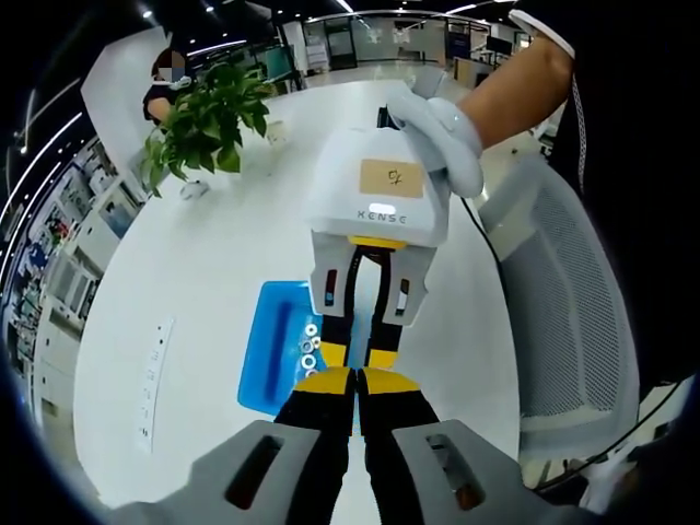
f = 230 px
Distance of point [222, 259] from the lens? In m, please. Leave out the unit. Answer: 0.403
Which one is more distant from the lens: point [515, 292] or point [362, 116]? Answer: point [362, 116]
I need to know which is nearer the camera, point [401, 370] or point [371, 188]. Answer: point [371, 188]
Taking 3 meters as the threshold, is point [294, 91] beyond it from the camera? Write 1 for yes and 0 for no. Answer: 0
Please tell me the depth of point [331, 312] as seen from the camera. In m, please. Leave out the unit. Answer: 0.168
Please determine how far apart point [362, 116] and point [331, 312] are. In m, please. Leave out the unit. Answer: 0.817
